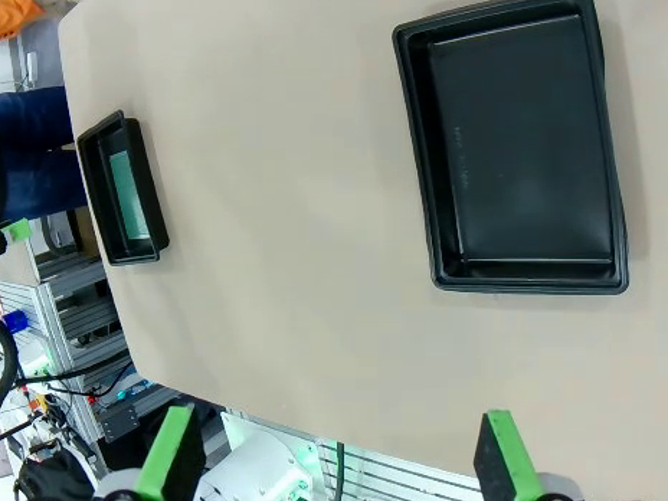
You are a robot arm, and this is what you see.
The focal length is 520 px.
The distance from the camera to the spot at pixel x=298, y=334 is 52.4 cm.
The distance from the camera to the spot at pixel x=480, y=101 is 34.1 cm.
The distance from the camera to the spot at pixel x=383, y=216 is 42.0 cm.
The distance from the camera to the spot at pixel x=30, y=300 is 153.3 cm.
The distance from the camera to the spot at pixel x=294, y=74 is 43.3 cm.
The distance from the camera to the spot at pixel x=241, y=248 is 54.2 cm.
